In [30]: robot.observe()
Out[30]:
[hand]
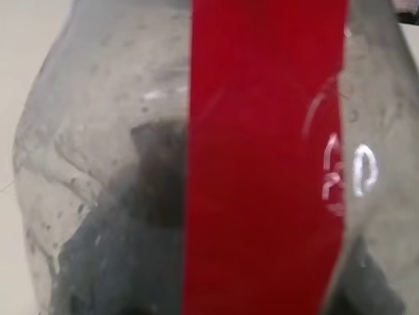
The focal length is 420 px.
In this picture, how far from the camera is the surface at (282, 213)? It's about 6.6 centimetres away.
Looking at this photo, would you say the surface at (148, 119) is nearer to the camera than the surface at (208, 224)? nope
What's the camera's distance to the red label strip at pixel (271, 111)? Roughly 6.6 centimetres.
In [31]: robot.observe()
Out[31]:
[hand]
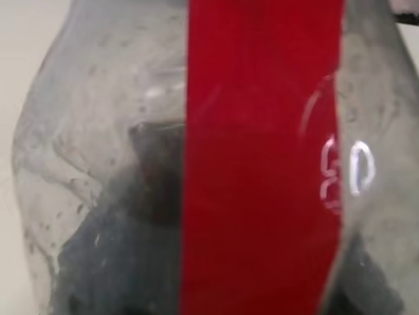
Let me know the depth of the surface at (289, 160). Approximately 6.6 centimetres.
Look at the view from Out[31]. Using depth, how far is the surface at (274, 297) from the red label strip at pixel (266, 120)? Roughly 2.7 centimetres.
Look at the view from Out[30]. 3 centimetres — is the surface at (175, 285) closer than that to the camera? nope
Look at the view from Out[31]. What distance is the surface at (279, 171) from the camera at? I'd say 6.5 centimetres.
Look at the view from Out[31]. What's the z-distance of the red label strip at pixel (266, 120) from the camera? It's 6.4 centimetres away.
